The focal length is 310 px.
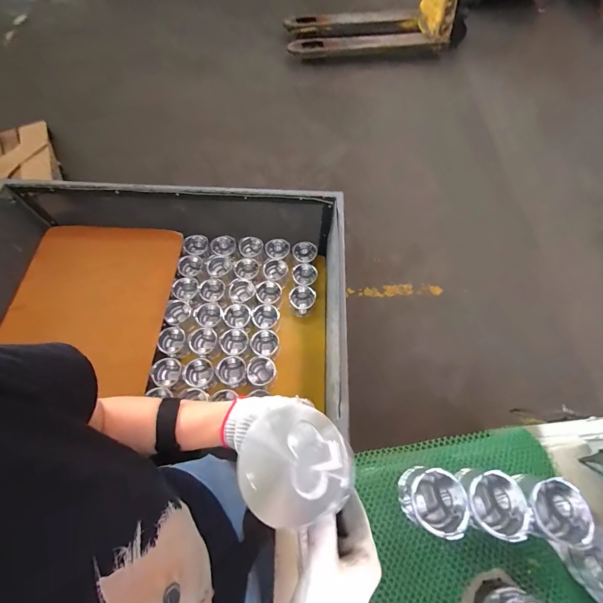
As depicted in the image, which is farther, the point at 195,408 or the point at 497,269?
the point at 497,269

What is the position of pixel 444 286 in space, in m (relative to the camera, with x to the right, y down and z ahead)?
(0.959, -0.101, 2.042)

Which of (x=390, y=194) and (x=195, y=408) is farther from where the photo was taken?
(x=390, y=194)

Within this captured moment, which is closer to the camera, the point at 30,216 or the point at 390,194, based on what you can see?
the point at 30,216

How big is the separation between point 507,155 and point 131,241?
2.150 m

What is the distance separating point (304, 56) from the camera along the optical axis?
7.442 ft

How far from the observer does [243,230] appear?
110.3 centimetres

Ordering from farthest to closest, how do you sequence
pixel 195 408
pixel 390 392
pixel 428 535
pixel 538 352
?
pixel 538 352, pixel 390 392, pixel 428 535, pixel 195 408

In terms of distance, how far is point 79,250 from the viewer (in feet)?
3.717

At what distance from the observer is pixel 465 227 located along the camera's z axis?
2007mm

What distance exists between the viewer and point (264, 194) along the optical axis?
3.163 ft

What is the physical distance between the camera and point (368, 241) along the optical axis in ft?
6.636

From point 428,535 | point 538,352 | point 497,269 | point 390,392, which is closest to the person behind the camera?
point 428,535

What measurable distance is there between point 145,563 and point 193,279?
93.2cm

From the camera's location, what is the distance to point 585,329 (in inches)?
66.86

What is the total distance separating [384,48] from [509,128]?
110.3cm

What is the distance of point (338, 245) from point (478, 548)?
2.405 feet

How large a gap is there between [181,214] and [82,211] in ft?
1.150

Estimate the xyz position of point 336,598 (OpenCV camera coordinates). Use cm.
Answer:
(2.8, 23.7, 24.4)

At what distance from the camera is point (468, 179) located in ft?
6.398

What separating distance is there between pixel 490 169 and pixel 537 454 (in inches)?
74.49

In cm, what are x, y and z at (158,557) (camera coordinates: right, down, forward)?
(-10.8, 19.3, 23.2)

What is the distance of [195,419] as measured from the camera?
0.376 m
